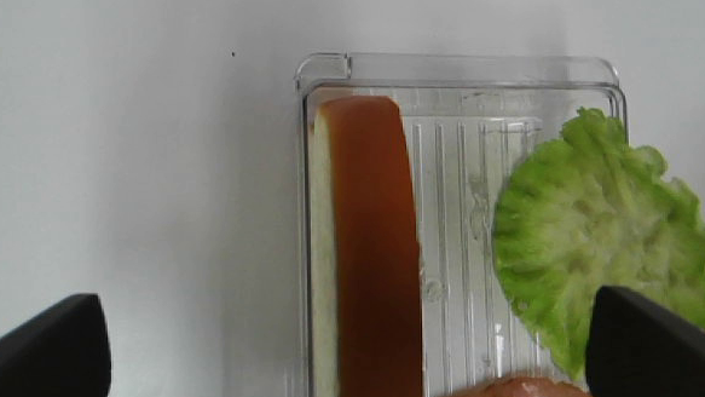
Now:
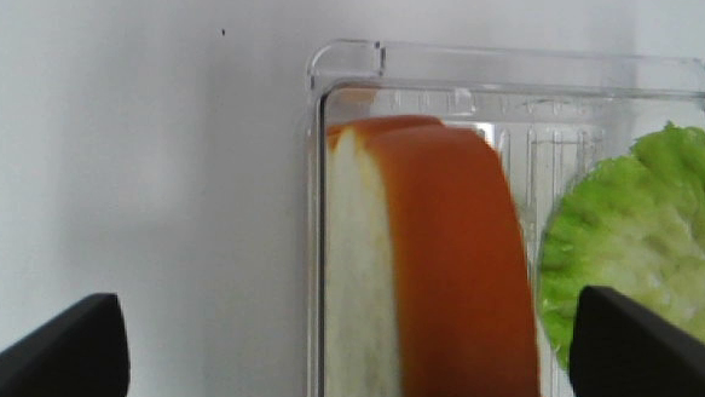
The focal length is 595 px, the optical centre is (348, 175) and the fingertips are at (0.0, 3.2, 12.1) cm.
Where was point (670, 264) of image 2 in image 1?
[591, 221]
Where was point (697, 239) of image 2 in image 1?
[606, 197]
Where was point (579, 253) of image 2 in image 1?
[525, 219]
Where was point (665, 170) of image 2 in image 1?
[583, 146]
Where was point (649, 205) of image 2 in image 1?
[576, 176]
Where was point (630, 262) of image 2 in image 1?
[565, 223]
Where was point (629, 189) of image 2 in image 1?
[561, 165]
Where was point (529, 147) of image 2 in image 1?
[479, 136]
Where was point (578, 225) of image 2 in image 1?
[522, 197]
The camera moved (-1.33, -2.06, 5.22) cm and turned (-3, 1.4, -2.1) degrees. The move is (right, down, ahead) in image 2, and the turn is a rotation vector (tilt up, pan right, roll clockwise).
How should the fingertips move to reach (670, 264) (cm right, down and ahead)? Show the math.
In image 1: (591, 221)
Lens distortion: small
Corrected for the turn = (591, 221) rotated by (3, -1.4, 2.1) degrees = (572, 198)
Parallax in x = 572 − 670 = -98 px
Pixels from centre = 572 − 348 = 224 px
Depth = (focal length × move right − pixels from centre × move ahead) ÷ parallax = (595 × (-1.33) − 224 × 5.22) ÷ (-98) = (-791.35 − 1169.28) ÷ (-98) = -1960.63 ÷ (-98) = 20.0 cm
Right of the camera ≈ 10.7 cm
Down from the camera ≈ 2.9 cm
Offset = (right, down, depth) − fingertips = (10.7, 2.9, 20.0) − (0.0, 3.2, 12.1) = (10.7, -0.3, 7.9) cm
Would closing now pinch that exact spot? no
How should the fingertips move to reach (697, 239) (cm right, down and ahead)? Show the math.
In image 1: (606, 197)
Lens distortion: small
Corrected for the turn = (606, 197) rotated by (3, -1.4, 2.1) degrees = (588, 175)
Parallax in x = 588 − 697 = -109 px
Pixels from centre = 588 − 348 = 240 px
Depth = (focal length × move right − pixels from centre × move ahead) ÷ parallax = (595 × (-1.33) − 240 × 5.22) ÷ (-109) = (-791.35 − 1252.8) ÷ (-109) = -2044.15 ÷ (-109) = 18.8 cm
Right of the camera ≈ 10.9 cm
Down from the camera ≈ 2.0 cm
Offset = (right, down, depth) − fingertips = (10.9, 2.0, 18.8) − (0.0, 3.2, 12.1) = (10.9, -1.2, 6.7) cm
Would closing now pinch that exact spot? no
